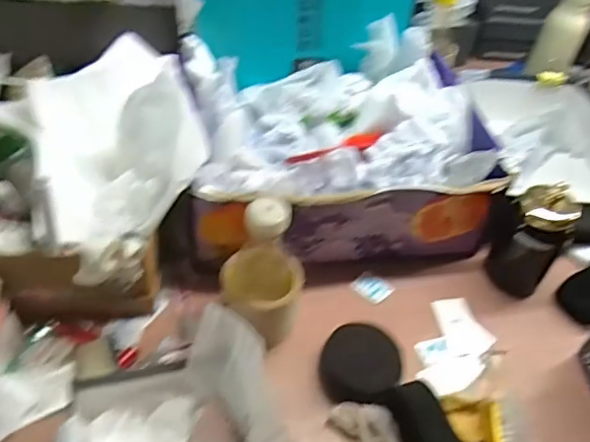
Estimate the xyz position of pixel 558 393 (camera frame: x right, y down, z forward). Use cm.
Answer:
(29.8, 19.6, 64.8)

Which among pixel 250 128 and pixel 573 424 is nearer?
pixel 573 424

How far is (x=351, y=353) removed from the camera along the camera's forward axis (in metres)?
0.634

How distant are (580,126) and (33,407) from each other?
0.881 metres

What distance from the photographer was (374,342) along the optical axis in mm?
640

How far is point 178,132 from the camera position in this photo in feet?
1.976

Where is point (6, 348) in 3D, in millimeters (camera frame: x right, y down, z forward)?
(-309, 136, 614)

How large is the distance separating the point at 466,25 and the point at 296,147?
533 mm

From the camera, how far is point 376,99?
785 millimetres

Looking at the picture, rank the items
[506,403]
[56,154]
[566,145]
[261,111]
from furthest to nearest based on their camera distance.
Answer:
[566,145], [261,111], [56,154], [506,403]

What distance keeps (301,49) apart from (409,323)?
1.378ft

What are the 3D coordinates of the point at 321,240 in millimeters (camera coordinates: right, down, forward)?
(33, 25, 711)

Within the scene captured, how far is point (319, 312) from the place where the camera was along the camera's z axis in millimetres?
706

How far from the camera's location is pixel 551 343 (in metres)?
0.700

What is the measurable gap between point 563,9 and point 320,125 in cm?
46.7

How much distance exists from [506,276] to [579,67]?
21.87 inches

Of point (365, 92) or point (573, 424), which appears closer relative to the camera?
point (573, 424)

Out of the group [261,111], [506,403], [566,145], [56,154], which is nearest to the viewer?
[506,403]

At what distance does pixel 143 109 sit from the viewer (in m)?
0.626

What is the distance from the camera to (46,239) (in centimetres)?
58.4

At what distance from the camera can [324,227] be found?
695 mm

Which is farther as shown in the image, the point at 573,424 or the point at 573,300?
the point at 573,300

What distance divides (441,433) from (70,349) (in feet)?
1.336
